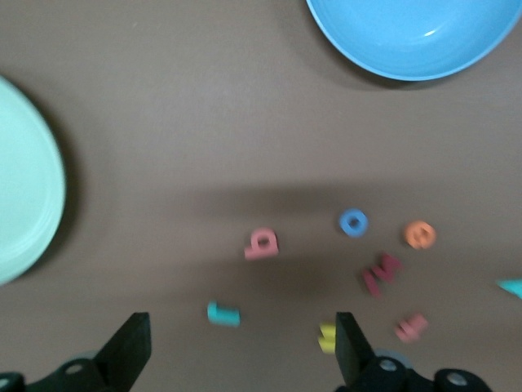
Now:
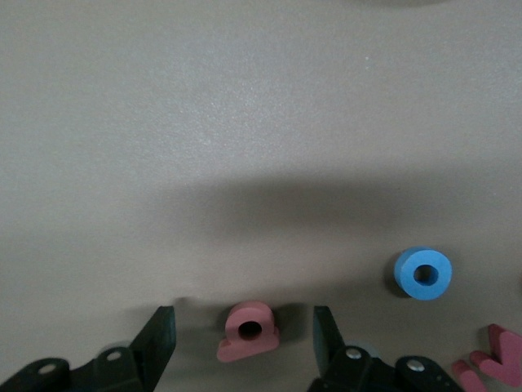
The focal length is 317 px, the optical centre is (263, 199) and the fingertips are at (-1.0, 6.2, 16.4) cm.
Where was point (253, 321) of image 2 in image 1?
[265, 237]
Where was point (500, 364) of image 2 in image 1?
[384, 271]
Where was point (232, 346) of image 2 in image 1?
[254, 251]
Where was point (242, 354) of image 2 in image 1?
[259, 256]
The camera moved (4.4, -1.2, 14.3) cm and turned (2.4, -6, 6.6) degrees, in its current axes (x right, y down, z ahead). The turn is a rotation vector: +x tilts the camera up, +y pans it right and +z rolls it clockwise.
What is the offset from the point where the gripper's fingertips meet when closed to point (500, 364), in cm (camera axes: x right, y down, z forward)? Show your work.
In image 1: (384, 271)
Lens distortion: small
Corrected for the turn = (384, 271) rotated by (-2.4, 6, -6.6) degrees = (434, 272)
Disparity in y = 272 - 364 = -92 px
Pixels from centre = 272 - 199 = 73 px
Depth = (focal length * move down - pixels from centre * move ahead) / disparity = (317 * (-1.2) - 73 * 14.3) / (-92) = (-380.4 - 1043.9) / (-92) = -1424.3 / (-92) = 15.5 cm
Right of the camera = (x - centre x) * depth / focal length = (500 - 263) * 15.5 / 317 = 11.6 cm
Down from the camera = (y - centre y) * depth / focal length = (364 - 199) * 15.5 / 317 = 8.1 cm
From the fingertips = (right, down, depth) - fingertips = (11.6, 8.1, 15.5) - (-1.0, 6.2, 16.4) = (12.6, 1.9, -0.9) cm
Between the fingers? no
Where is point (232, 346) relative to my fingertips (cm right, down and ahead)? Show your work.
In image 1: (254, 251)
Lens distortion: small
Corrected for the turn = (254, 251) rotated by (-2.4, 6, -6.6) degrees = (294, 264)
Disparity in y = 264 - 346 = -82 px
Pixels from centre = 264 - 199 = 65 px
Depth = (focal length * move down - pixels from centre * move ahead) / disparity = (317 * (-1.2) - 65 * 14.3) / (-82) = (-380.4 - 929.5) / (-82) = -1309.9 / (-82) = 16.0 cm
Right of the camera = (x - centre x) * depth / focal length = (232 - 263) * 16.0 / 317 = -1.6 cm
Down from the camera = (y - centre y) * depth / focal length = (346 - 199) * 16.0 / 317 = 7.4 cm
From the fingertips = (right, down, depth) - fingertips = (-1.6, 7.4, 16.0) - (-1.0, 6.2, 16.4) = (-0.6, 1.2, -0.4) cm
Between the fingers? maybe
